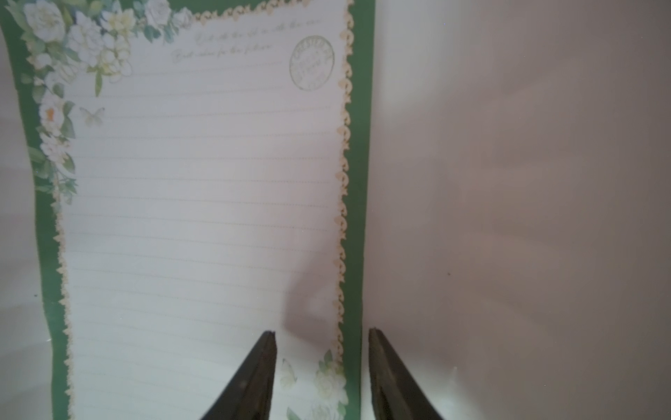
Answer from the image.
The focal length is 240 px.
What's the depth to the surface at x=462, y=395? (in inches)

~3.8 in.

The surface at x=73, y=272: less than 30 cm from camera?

Yes.

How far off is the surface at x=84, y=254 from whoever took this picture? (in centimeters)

~12.9 cm.

